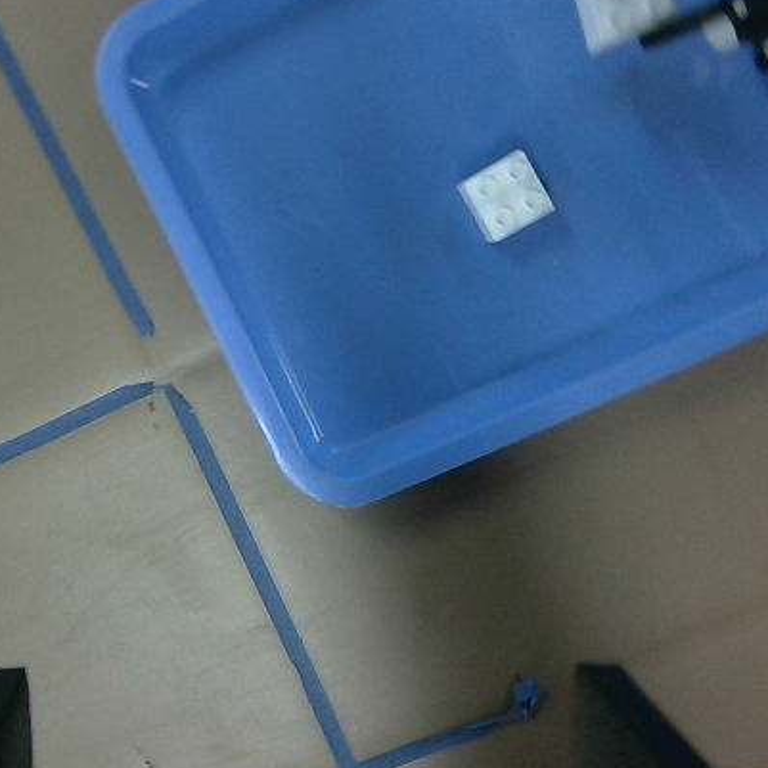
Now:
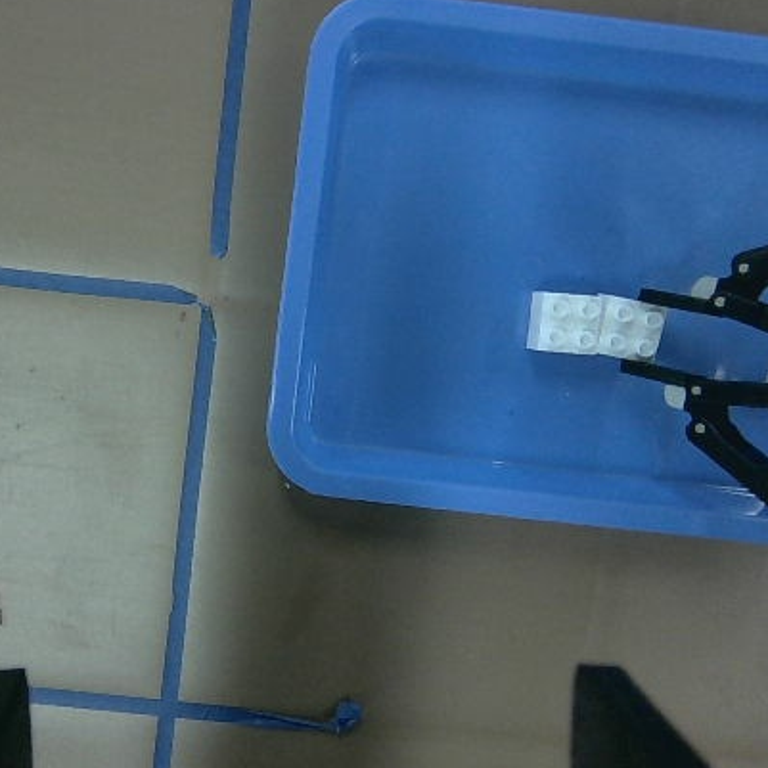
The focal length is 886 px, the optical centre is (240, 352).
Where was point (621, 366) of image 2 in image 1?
moved
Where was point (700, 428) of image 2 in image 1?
moved
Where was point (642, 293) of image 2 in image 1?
moved
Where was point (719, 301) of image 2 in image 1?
moved
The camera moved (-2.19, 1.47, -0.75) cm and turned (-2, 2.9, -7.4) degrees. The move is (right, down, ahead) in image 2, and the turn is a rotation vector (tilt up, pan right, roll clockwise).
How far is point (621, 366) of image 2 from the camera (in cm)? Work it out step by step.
Same point in image 1: it moved, so can't triangulate
Depth ≈ 48.6 cm
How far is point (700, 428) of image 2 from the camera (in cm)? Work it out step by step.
Same point in image 1: it moved, so can't triangulate
Depth ≈ 43.8 cm
